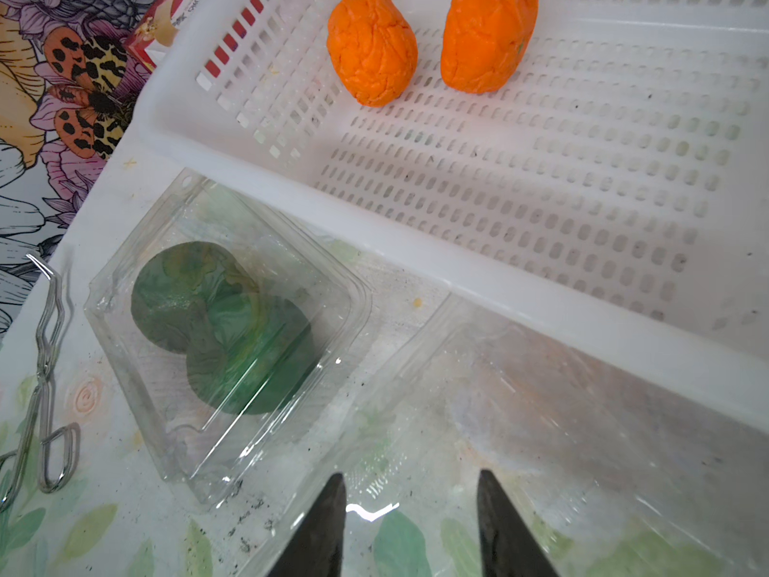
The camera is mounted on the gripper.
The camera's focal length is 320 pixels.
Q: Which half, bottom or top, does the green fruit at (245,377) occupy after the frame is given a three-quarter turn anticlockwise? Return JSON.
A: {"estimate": "top"}
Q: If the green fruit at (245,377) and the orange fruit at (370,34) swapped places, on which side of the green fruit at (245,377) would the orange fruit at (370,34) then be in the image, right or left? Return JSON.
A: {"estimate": "left"}
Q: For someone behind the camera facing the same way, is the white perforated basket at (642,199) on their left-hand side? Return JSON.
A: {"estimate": "no"}
